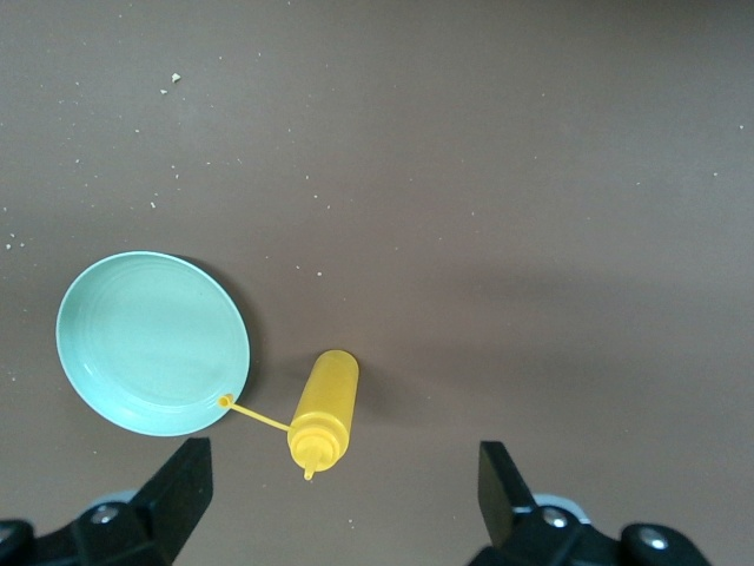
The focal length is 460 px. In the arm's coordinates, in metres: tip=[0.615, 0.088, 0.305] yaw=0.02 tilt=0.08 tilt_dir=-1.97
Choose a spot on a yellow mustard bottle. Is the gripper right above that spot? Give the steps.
Yellow mustard bottle: pixel (321, 425)
Where the gripper would land: (376, 285)
Error right in the picture ~ -0.039 m
Error up in the picture ~ -0.081 m
Picture right, in the arm's axes = (cos(yaw), sin(yaw)) = (cos(0.02), sin(0.02)) = (1.000, 0.020)
Picture up, in the arm's axes = (-sin(yaw), cos(yaw)) = (-0.020, 1.000)
Move = error right * picture right + error up * picture up = -0.039 * (1.000, 0.020) + (-0.081) * (-0.020, 1.000) = (-0.037, -0.082) m
Goal = tip + move = (0.615, 0.088) + (-0.037, -0.082) = (0.578, 0.006) m
Length of the move = sqrt((-0.037)**2 + (-0.082)**2) = 0.090 m
Lined up (within 0.02 m)? 0.090 >= 0.02, so no
